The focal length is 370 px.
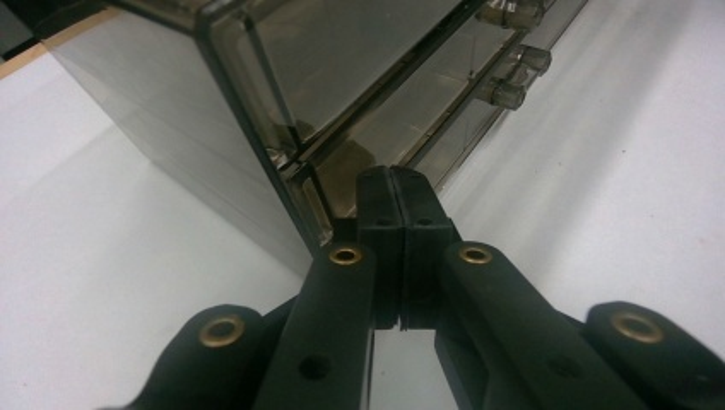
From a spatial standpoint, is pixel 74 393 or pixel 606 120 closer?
pixel 74 393

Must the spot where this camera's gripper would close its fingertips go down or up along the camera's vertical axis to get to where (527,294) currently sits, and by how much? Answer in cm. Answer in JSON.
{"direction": "down", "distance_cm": 2.0}

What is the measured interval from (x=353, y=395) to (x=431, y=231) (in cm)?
4.0

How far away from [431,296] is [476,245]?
0.016m

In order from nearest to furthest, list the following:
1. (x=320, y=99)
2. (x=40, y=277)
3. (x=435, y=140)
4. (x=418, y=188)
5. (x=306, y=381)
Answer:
(x=306, y=381)
(x=320, y=99)
(x=418, y=188)
(x=435, y=140)
(x=40, y=277)

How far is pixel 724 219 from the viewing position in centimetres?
12.9

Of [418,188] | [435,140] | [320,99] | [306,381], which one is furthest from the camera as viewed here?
[435,140]

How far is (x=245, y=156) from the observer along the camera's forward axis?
0.234ft

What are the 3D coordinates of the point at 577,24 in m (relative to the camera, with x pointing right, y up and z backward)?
(0.117, 0.099, -0.202)

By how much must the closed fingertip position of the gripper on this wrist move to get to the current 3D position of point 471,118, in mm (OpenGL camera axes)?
(37, 29, -36)

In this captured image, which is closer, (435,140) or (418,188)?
(418,188)

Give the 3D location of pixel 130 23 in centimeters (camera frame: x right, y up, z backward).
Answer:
(-3.5, 2.8, -5.6)

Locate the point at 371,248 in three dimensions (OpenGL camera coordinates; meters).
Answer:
(0.002, -0.009, -0.080)

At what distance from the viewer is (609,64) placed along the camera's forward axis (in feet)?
0.593

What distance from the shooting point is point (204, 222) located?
0.161 m

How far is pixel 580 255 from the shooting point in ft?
0.423

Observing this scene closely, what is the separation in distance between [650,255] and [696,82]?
0.098 meters

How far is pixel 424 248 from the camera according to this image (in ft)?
0.261

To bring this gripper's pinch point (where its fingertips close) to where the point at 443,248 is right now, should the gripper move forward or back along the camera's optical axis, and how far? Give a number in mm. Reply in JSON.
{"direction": "back", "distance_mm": 28}

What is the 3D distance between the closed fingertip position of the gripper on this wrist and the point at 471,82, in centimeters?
5.5

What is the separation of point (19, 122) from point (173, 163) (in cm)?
16.5

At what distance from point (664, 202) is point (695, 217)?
1.0 cm

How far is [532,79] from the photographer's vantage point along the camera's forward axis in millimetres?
159

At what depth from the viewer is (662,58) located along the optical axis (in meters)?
0.178

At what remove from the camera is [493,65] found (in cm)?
13.7

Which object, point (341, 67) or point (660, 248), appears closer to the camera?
point (341, 67)
